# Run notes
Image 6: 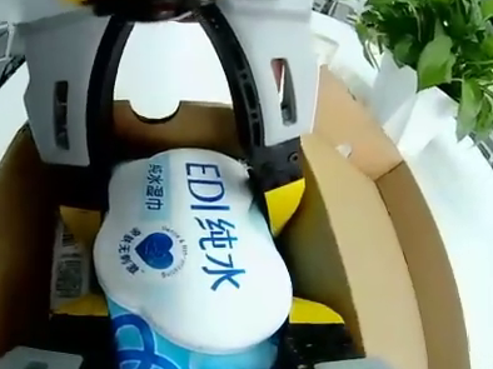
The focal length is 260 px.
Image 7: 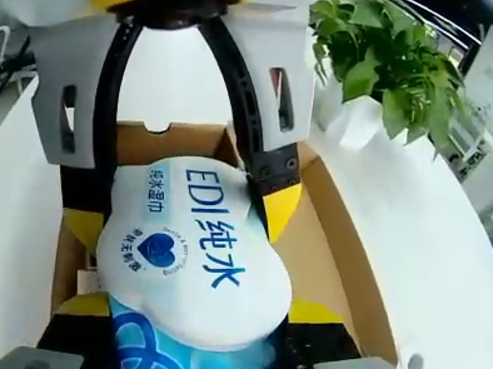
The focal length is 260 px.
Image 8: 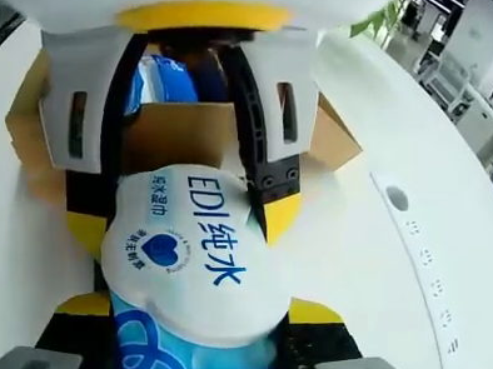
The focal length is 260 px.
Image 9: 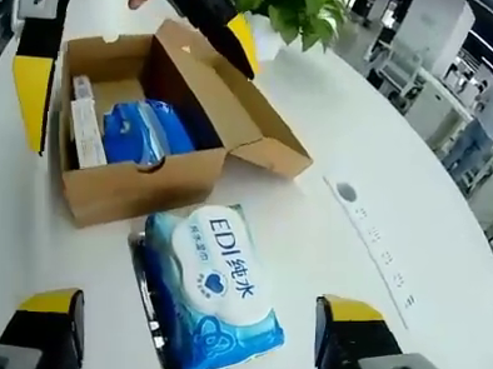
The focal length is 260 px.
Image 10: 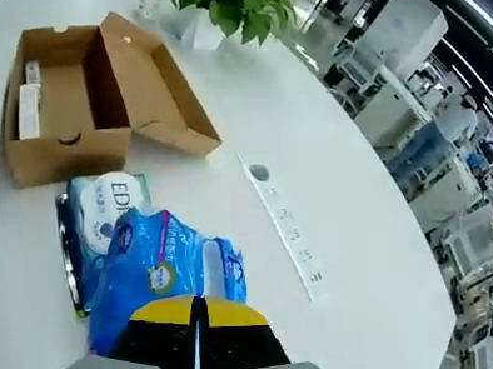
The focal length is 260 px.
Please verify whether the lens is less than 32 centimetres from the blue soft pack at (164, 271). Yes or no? Yes.
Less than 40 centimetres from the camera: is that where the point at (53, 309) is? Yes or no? Yes.
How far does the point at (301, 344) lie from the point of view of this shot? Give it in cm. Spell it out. Thirty-three centimetres.
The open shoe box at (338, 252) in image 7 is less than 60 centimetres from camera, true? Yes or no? Yes.
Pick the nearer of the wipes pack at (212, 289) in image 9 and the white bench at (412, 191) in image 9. The wipes pack.
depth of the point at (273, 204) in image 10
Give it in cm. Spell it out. Forty-six centimetres.
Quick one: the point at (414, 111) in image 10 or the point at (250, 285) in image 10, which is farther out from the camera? The point at (414, 111) in image 10.
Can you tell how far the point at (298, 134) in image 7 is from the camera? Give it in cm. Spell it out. Eleven centimetres.
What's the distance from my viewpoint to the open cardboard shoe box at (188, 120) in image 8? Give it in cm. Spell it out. Sixteen centimetres.
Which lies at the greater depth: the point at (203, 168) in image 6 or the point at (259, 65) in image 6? The point at (203, 168) in image 6.
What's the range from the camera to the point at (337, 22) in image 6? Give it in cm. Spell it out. One hundred twenty-four centimetres.
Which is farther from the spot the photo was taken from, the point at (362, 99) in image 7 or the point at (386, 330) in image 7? The point at (362, 99) in image 7.
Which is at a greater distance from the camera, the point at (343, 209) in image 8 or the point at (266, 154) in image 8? The point at (343, 209) in image 8.
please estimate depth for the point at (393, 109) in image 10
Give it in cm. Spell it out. Two hundred sixty-two centimetres.
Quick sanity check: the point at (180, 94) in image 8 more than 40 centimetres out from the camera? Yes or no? No.
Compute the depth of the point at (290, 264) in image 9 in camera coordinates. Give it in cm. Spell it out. Thirty centimetres.
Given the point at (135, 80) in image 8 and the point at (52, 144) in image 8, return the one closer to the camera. The point at (52, 144) in image 8.
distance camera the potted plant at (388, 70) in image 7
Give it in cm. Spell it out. Thirty-seven centimetres.
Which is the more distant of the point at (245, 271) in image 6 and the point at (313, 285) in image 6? The point at (313, 285) in image 6.
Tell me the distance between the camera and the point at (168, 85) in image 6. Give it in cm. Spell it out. Thirty-three centimetres.
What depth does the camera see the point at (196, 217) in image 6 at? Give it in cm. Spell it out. Eleven centimetres.
